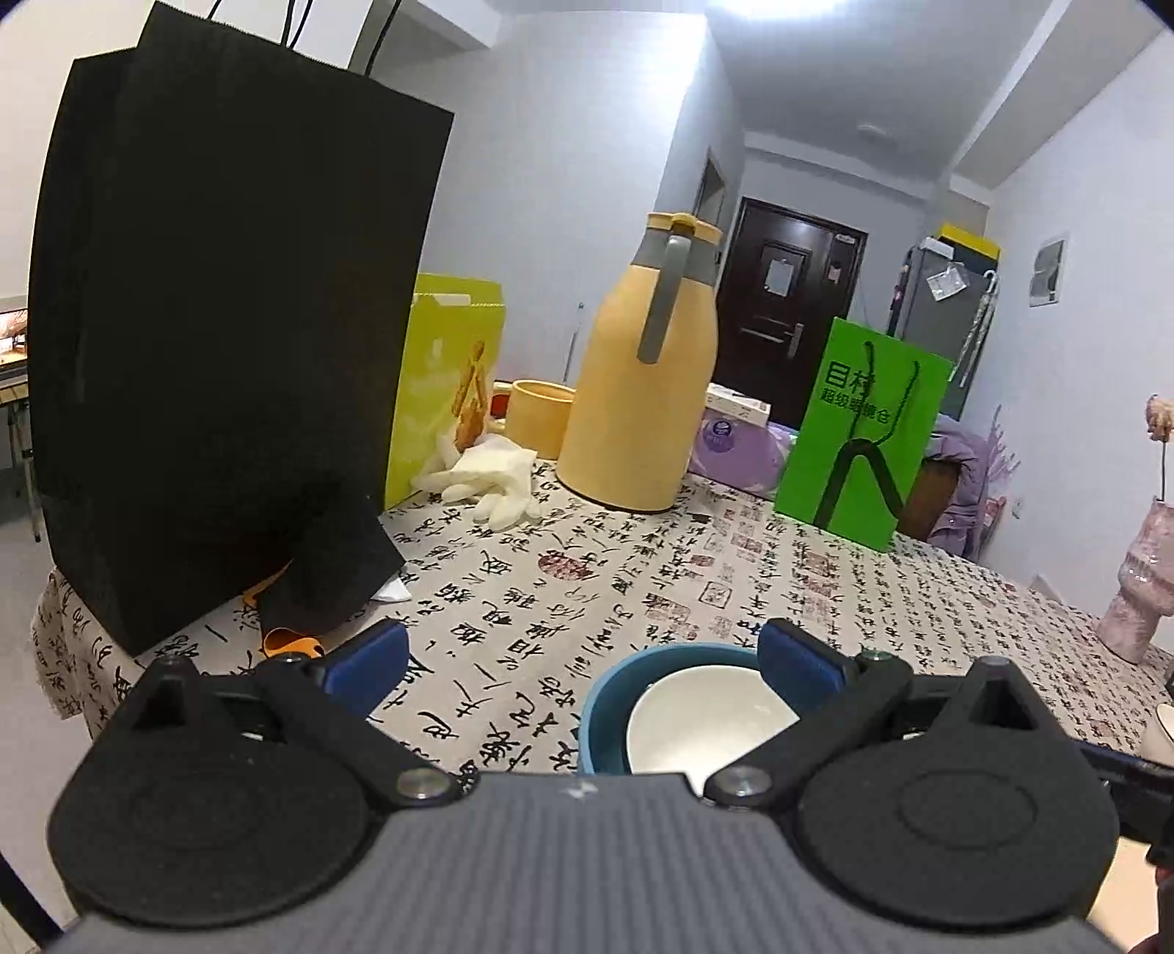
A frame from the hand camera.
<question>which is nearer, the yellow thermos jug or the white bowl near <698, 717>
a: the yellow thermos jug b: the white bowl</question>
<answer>b: the white bowl</answer>
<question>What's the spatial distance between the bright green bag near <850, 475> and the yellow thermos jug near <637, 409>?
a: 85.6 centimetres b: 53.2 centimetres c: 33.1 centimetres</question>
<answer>c: 33.1 centimetres</answer>
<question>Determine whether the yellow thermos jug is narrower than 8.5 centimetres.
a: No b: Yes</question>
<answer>a: No</answer>
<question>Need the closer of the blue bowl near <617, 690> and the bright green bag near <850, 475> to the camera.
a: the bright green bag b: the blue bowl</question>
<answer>b: the blue bowl</answer>
